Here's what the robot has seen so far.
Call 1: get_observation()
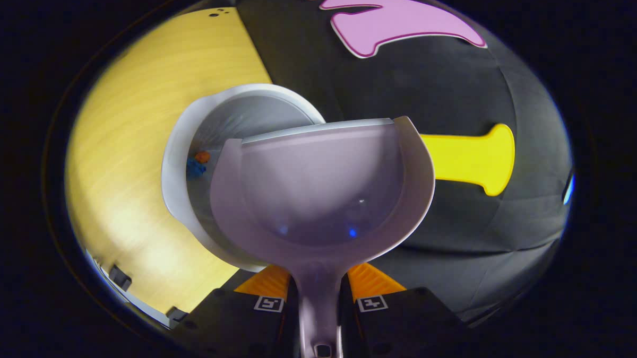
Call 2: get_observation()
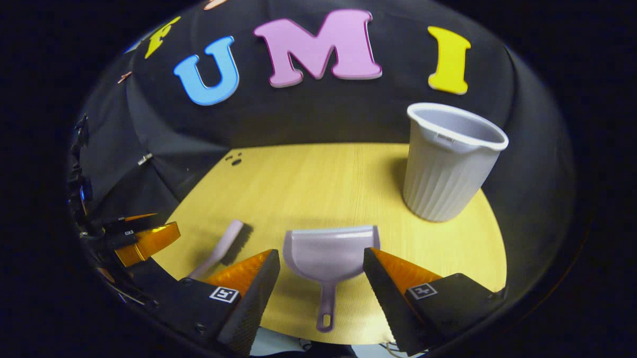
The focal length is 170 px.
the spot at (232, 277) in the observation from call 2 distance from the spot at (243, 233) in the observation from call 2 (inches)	14.4
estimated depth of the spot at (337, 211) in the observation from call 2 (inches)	17.2
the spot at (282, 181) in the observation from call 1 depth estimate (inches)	6.4
